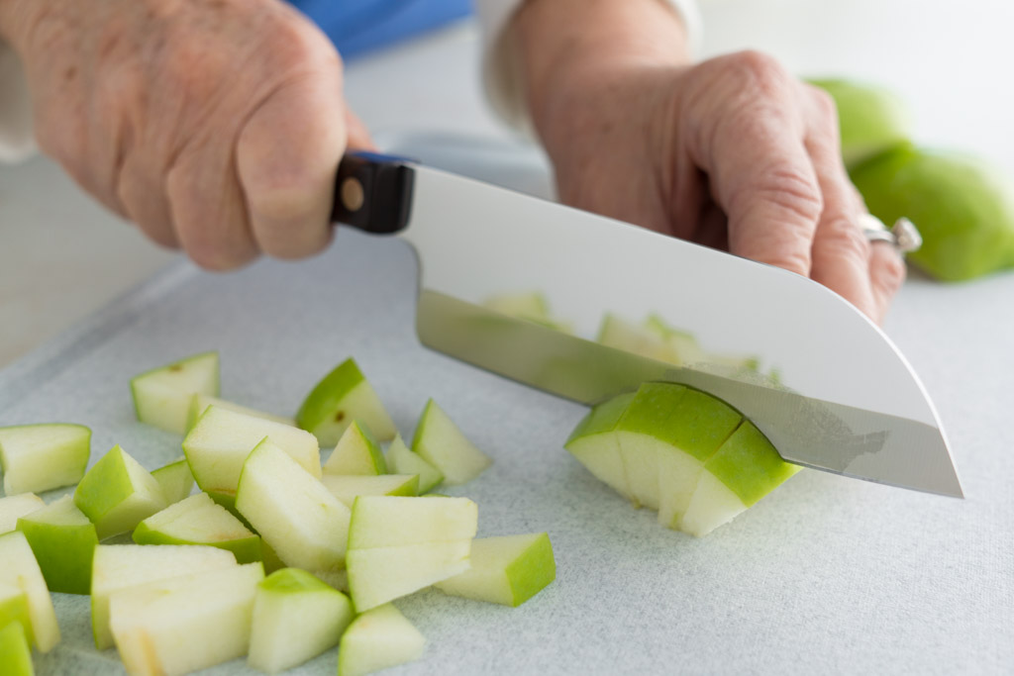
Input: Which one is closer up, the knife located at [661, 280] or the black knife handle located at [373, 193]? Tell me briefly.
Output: the knife
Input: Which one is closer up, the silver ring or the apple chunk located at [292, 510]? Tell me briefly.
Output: the apple chunk
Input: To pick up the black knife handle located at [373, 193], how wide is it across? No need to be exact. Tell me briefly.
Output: Just about 1 in.
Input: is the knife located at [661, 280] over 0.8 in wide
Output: yes
